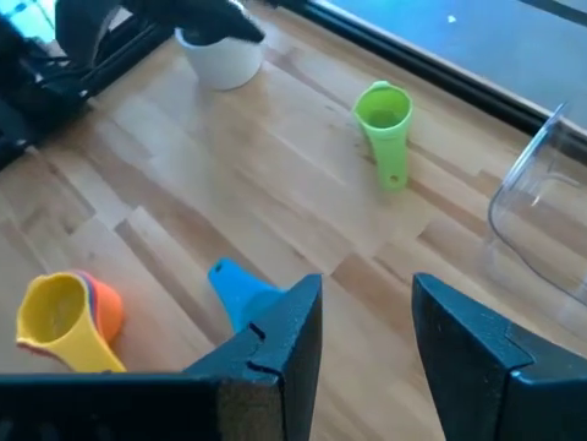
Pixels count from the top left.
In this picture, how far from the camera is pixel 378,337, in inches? Pixel 378,337 sits about 15.0 in away.
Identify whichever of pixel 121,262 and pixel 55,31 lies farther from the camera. Looks like pixel 121,262.
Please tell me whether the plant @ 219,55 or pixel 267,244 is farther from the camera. The plant @ 219,55 is the farther one.
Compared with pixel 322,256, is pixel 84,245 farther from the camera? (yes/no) yes
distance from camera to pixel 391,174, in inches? Approximately 16.9 in.
